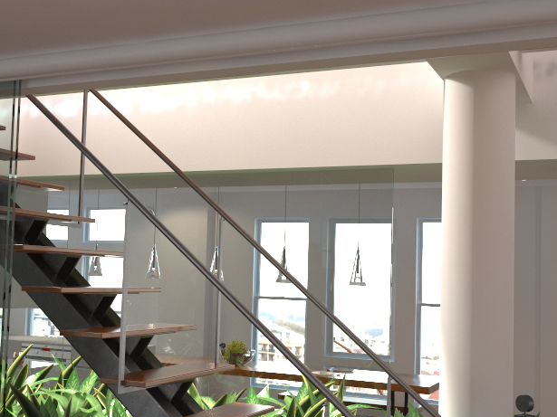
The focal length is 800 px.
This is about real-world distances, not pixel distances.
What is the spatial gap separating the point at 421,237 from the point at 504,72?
585cm

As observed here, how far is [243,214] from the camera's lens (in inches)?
207

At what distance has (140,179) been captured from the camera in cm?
559

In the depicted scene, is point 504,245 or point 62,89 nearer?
point 62,89

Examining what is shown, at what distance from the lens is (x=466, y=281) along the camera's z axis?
374 cm

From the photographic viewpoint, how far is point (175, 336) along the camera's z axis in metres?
5.37

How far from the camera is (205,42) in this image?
2.52m

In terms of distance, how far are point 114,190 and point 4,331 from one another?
283 cm

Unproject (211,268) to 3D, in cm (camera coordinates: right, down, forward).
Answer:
(-45, 40, 531)

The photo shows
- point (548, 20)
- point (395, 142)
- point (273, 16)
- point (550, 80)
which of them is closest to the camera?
point (548, 20)

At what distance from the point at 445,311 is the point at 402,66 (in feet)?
5.39

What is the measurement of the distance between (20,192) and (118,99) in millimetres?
1150

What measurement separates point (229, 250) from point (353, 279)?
862 mm

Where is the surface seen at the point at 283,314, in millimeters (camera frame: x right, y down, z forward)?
(33, 671, 5093)

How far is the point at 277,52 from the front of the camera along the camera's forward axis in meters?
2.51

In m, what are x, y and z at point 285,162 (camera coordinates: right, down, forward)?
(0.04, -0.29, 5.02)

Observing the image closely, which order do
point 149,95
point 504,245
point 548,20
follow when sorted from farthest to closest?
point 149,95 > point 504,245 > point 548,20

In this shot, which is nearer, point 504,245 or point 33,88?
point 33,88

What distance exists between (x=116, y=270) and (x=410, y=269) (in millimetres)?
4707

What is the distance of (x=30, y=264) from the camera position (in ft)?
11.3

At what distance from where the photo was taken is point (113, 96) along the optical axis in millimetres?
5558

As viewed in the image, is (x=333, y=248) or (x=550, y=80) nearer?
(x=550, y=80)

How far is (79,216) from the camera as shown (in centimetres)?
384
